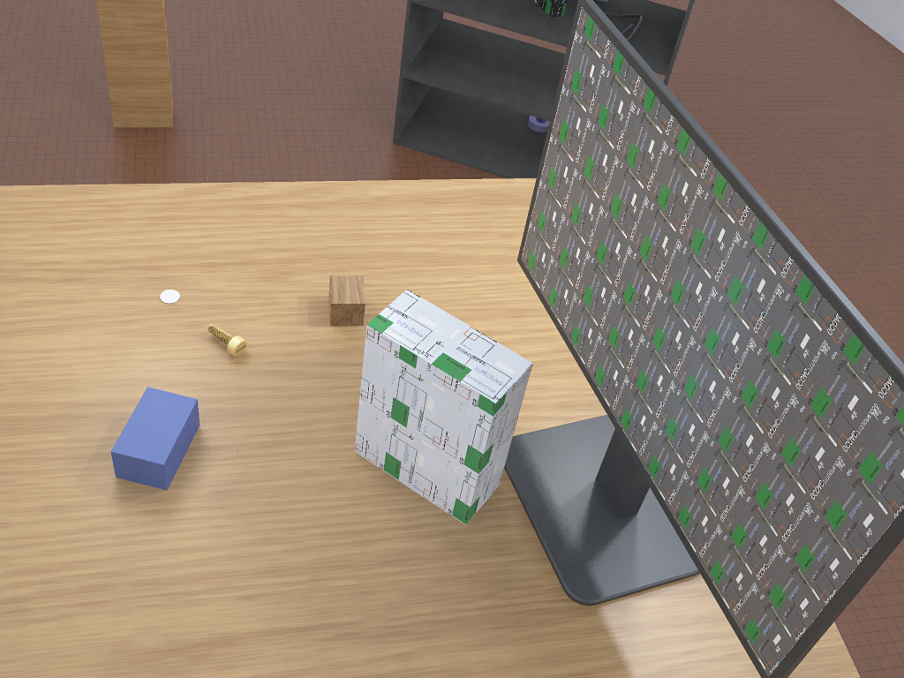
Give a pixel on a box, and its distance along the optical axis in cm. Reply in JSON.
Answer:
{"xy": [438, 404], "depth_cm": 99.3}

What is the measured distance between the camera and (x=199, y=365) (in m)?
1.192

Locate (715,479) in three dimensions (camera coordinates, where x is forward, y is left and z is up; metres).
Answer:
(0.891, -0.231, -0.123)

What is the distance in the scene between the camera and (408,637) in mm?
992

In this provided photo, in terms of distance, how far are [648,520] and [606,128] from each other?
43.0cm

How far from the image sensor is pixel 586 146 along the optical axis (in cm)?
100.1

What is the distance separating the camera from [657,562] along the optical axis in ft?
3.527

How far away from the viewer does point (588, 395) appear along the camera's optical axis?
4.059 ft

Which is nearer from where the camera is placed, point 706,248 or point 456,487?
point 706,248

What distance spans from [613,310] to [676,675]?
0.365m

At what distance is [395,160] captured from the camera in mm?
2717

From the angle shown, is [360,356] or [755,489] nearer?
[755,489]

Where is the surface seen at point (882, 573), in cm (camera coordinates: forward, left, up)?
(200.9, -85.0, -46.3)

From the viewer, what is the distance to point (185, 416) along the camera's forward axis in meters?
1.082

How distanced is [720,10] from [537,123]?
1098 mm

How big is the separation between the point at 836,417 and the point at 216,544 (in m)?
0.618

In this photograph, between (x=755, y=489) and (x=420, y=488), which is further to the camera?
(x=420, y=488)

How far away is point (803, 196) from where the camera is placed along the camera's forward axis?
2.842 meters
